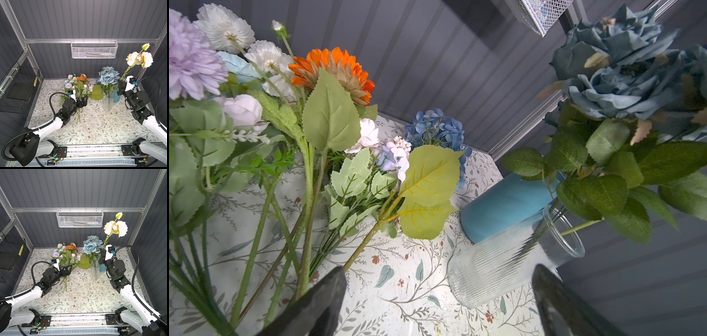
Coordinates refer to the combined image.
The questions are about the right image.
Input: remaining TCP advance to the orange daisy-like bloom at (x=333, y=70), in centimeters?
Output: Approx. 23 centimeters.
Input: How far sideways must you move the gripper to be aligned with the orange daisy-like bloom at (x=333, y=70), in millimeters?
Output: Left by 142 millimeters.
